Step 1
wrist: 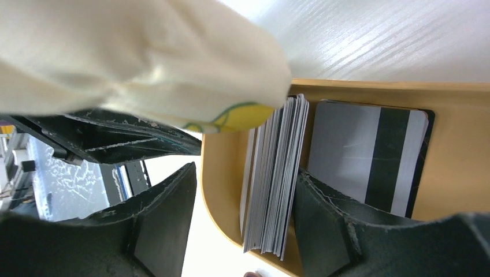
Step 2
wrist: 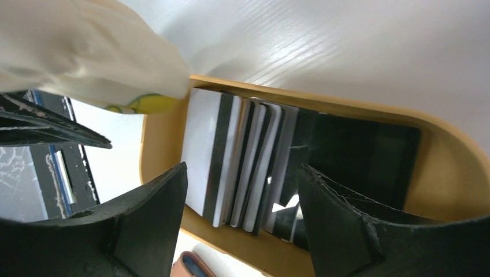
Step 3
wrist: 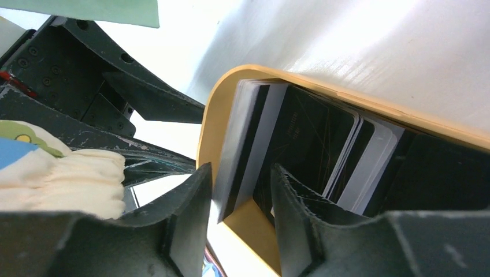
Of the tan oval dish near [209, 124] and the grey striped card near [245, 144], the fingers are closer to the grey striped card.
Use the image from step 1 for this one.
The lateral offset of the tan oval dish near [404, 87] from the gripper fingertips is 6.7 centimeters right.
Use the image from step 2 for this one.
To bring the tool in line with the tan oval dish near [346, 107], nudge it right.
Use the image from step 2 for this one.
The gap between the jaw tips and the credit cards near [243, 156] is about 1.3 centimeters.
